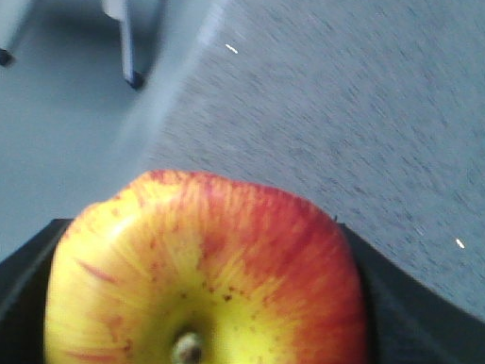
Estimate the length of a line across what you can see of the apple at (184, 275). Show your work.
Real span ≈ 5.8 cm
Edges: (50, 275), (357, 275)
Apparent span = 357 - 50 = 307 px
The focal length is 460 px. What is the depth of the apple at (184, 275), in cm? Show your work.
Distance from the camera = focal length * real span / apparent span = 460 * 5.8 / 307 = 8.7 cm
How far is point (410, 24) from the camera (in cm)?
51.1
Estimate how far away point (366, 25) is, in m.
0.515
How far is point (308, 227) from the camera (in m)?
0.090
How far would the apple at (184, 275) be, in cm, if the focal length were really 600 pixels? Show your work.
Distance from the camera = focal length * real span / apparent span = 600 * 5.8 / 307 = 11.3 cm
